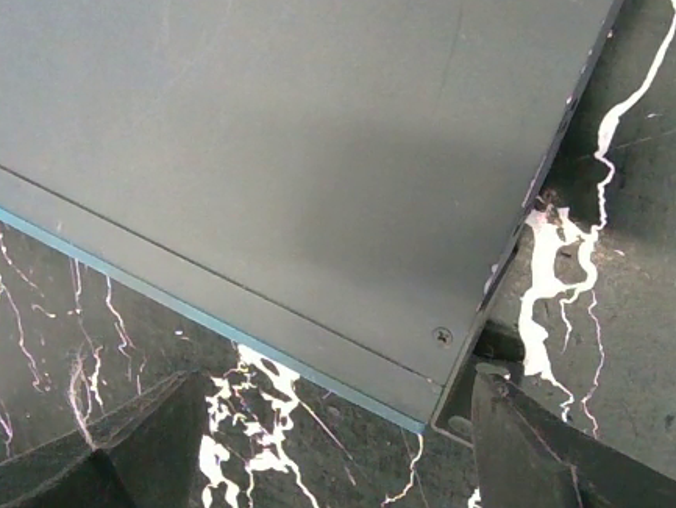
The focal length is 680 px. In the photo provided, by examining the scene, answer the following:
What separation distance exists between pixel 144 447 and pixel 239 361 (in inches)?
6.42

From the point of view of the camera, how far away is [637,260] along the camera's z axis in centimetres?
19.1

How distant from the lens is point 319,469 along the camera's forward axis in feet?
0.91

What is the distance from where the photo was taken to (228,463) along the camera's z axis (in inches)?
11.78

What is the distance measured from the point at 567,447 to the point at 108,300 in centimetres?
23.7

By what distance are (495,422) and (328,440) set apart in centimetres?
15.9

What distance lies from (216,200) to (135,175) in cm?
2.8

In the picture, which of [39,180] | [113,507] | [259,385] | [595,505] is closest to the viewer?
[595,505]

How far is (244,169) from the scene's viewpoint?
18.4 cm

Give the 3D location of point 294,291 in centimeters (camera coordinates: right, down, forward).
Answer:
(-1.2, 1.1, 19.2)

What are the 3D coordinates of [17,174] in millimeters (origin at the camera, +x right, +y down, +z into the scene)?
(-102, -25, 223)

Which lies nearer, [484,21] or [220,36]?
[484,21]

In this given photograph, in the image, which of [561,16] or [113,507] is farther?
[561,16]

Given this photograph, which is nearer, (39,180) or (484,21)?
(484,21)

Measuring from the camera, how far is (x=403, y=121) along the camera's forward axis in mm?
160

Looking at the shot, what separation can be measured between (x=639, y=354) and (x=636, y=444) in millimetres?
34

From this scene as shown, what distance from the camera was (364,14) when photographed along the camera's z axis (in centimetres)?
15.6

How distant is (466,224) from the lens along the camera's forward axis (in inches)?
6.40

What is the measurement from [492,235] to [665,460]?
0.361ft

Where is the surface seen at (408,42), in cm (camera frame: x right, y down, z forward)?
(1.6, -4.6, 15.4)

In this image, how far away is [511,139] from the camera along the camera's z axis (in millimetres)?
151

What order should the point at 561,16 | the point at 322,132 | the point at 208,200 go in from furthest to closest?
the point at 208,200 > the point at 322,132 > the point at 561,16

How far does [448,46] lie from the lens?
150 mm
